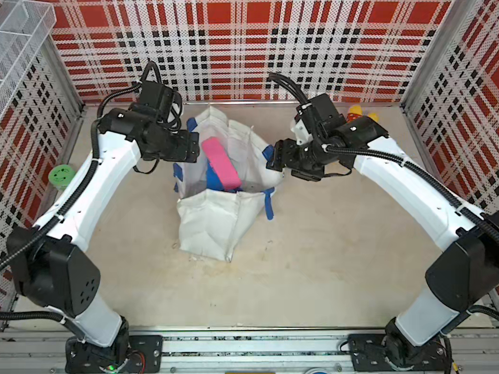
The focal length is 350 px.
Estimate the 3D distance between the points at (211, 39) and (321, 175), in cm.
57.5
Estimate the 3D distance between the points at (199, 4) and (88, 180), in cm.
67.3
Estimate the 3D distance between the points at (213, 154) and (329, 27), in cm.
52.0
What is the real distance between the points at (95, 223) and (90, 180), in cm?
6.3
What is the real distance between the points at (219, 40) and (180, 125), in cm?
45.9
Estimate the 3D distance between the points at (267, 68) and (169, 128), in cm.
58.4
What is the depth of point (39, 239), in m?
0.450
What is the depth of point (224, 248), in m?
0.871
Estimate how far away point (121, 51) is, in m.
1.111
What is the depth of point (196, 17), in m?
1.021
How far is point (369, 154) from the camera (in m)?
0.540
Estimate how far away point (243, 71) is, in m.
1.193
